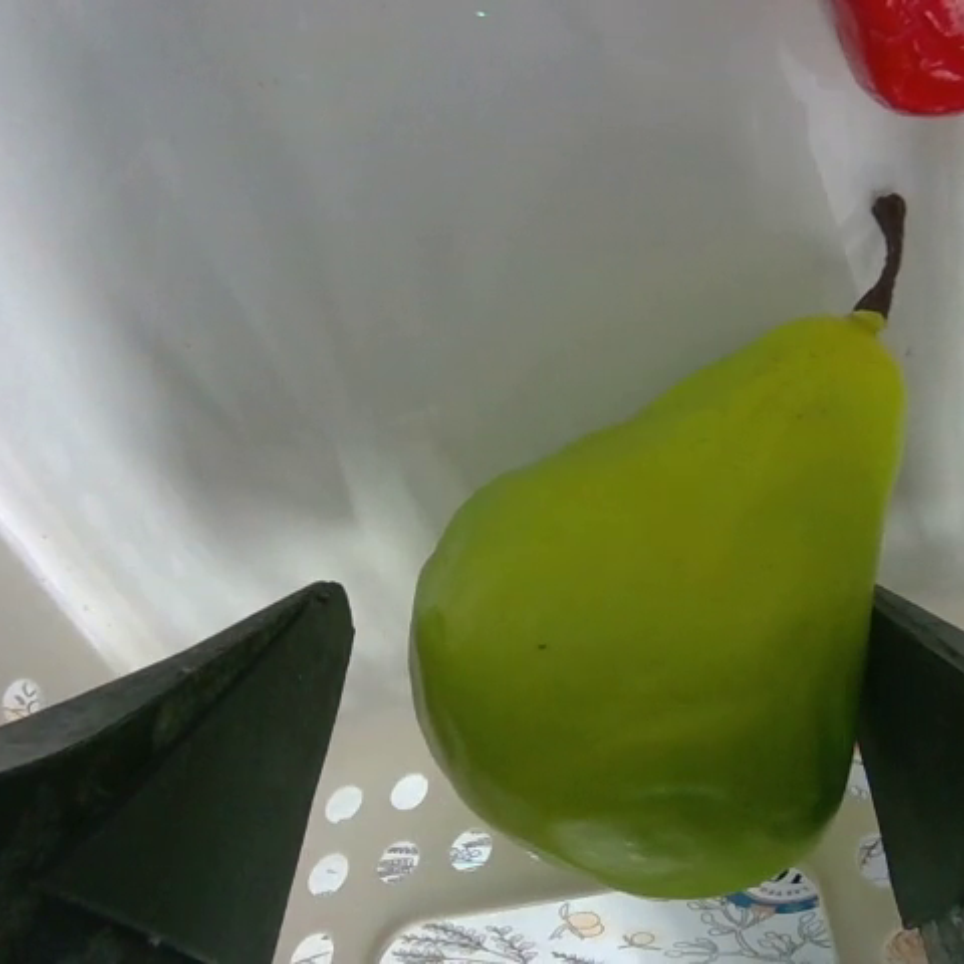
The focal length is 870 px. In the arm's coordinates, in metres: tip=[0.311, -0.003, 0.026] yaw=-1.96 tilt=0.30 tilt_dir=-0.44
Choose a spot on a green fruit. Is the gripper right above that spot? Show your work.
Green fruit: pixel (641, 627)
Spot straight below the gripper: (590, 598)
Error right in the image ≈ 0.008 m
Error up in the image ≈ 0.018 m (as if seen from straight overhead; perspective puts the point's pixel below the landing spot)
Image right, in the arm's axes = (cos(yaw), sin(yaw)) = (cos(-1.96), sin(-1.96)) = (-0.379, -0.925)
Image up, in the arm's axes = (-sin(yaw), cos(yaw)) = (0.925, -0.379)
Move = error right × image right + error up × image up = 0.008 × (-0.379, -0.925) + 0.018 × (0.925, -0.379) = (0.014, -0.014) m
Target = tip + move = (0.311, -0.003) + (0.014, -0.014) = (0.325, -0.017) m
Length of the move = √(0.014² + (-0.014)²) = 0.01980 m
Lined up (within 0.02 m)? 0.01980 < 0.02, so yes
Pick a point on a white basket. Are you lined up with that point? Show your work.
White basket: pixel (205, 270)
Spot straight below the gripper: (590, 598)
Error right in the image ≈ -0.060 m
Error up in the image ≈ 0.051 m
Image right, in the arm's axes = (cos(yaw), sin(yaw)) = (cos(-1.96), sin(-1.96)) = (-0.379, -0.925)
Image up, in the arm's axes = (-sin(yaw), cos(yaw)) = (0.925, -0.379)
Move = error right × image right + error up × image up = -0.060 × (-0.379, -0.925) + 0.051 × (0.925, -0.379) = (0.070, 0.036) m
Target = tip + move = (0.311, -0.003) + (0.070, 0.036) = (0.381, 0.033) m
Length of the move = √(0.070² + 0.036²) = 0.079 m
Lined up (within 0.02 m)? 0.079 ≥ 0.02, so no
